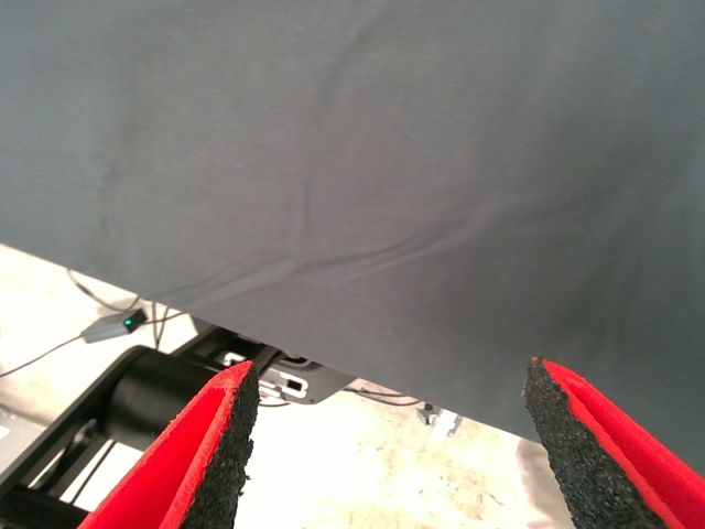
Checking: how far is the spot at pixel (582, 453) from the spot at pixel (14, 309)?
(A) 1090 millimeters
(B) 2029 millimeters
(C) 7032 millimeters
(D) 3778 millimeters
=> (B) 2029 millimeters
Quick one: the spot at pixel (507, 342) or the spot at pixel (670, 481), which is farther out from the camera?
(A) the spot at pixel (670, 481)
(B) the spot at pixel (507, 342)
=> (B) the spot at pixel (507, 342)
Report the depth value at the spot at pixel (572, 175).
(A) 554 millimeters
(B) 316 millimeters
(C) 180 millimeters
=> (C) 180 millimeters
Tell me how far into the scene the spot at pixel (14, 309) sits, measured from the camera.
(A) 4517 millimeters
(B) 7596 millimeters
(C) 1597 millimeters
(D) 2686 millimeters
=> (C) 1597 millimeters
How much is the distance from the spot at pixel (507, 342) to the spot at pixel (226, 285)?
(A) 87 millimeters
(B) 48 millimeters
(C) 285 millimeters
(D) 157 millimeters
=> (D) 157 millimeters
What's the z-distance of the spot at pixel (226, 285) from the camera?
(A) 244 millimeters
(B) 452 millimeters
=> (A) 244 millimeters
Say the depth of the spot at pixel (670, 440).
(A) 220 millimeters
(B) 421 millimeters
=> (A) 220 millimeters
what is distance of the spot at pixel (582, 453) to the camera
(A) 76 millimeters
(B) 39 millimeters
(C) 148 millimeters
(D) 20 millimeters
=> (A) 76 millimeters
